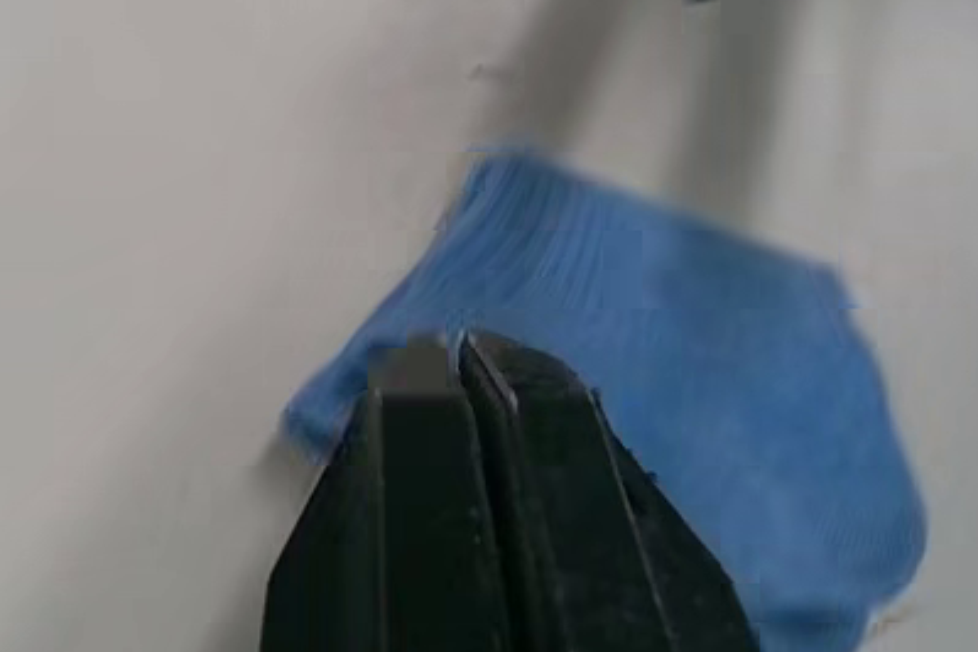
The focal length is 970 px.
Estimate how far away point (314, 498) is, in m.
0.07
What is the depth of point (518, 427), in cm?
7.2
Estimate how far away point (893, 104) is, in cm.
27.2
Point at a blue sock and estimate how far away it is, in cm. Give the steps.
Position in the image: (724, 356)
Opposite edges: (408, 279), (925, 533)
Size in the image = sqrt((925 - 408)^2 + (533 - 279)^2) = 576 px
Real size ≈ 11.4 cm
Distance = focal length * real size / size in the image = 970 * 11.4 / 576 = 19.2 cm
